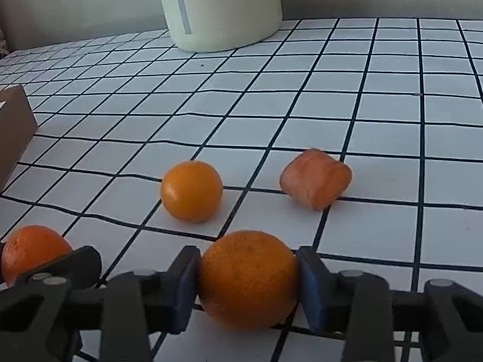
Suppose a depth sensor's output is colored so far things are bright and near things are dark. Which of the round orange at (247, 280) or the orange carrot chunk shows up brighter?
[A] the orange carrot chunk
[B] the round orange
[A] the orange carrot chunk
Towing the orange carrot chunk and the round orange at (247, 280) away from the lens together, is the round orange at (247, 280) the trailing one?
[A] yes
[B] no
[A] yes
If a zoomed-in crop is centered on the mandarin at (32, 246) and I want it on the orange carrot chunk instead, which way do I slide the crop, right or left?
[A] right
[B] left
[A] right
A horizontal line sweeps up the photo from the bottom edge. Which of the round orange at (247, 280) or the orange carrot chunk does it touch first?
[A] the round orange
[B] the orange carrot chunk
[A] the round orange
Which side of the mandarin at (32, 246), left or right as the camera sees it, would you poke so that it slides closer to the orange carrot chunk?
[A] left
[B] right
[A] left
